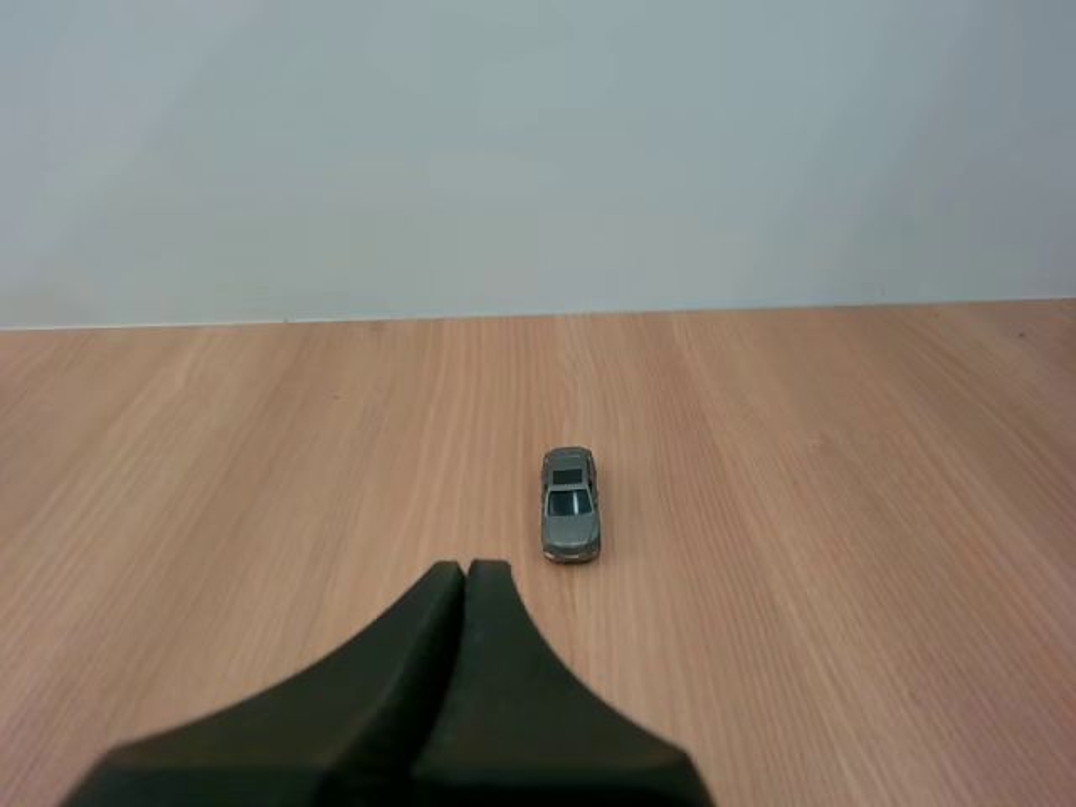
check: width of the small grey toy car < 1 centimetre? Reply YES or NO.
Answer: NO.
